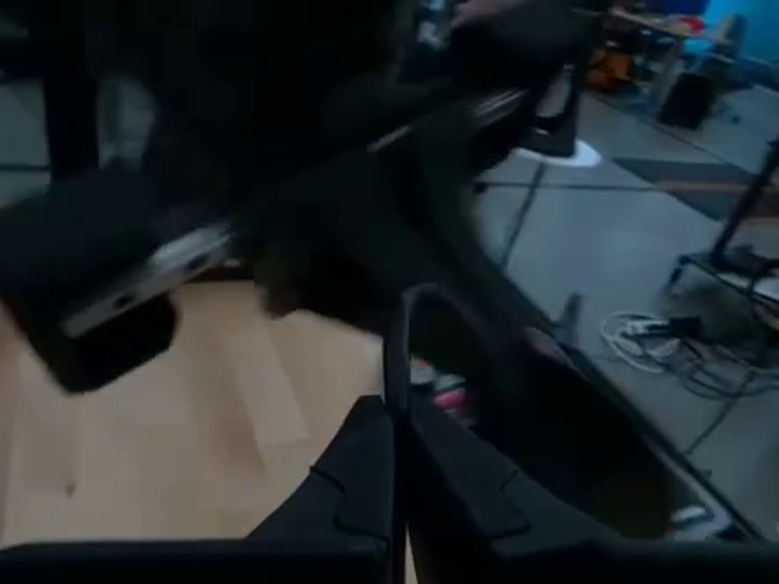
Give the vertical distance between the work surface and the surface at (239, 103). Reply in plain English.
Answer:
Measured up from the work surface, the surface at (239, 103) is at 30.6 cm.
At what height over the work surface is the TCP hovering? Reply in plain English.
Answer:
The tool tip's height over the work surface is 27.8 cm.
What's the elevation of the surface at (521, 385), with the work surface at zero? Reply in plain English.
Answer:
The surface at (521, 385) is 26.1 cm above the work surface.
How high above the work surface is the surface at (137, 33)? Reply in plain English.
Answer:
Relative to the work surface, the height of the surface at (137, 33) is 31.2 cm.
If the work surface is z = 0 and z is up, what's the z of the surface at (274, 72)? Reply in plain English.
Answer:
The surface at (274, 72) is 31.4 cm above the work surface.
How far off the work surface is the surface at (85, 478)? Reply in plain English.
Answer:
Measured up from the work surface, the surface at (85, 478) is at 0.0 cm.
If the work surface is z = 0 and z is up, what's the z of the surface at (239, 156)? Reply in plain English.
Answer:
The surface at (239, 156) is 29.4 cm above the work surface.
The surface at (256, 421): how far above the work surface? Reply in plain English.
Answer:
The surface at (256, 421) is 0.0 cm above the work surface.
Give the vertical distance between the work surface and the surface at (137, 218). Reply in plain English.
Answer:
The surface at (137, 218) is 29.0 cm above the work surface.
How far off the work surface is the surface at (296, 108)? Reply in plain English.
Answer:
Measured up from the work surface, the surface at (296, 108) is at 30.7 cm.
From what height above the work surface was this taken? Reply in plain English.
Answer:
The camera is 35.5 cm above the work surface.
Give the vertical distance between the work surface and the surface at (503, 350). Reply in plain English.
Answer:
The surface at (503, 350) is 26.8 cm above the work surface.
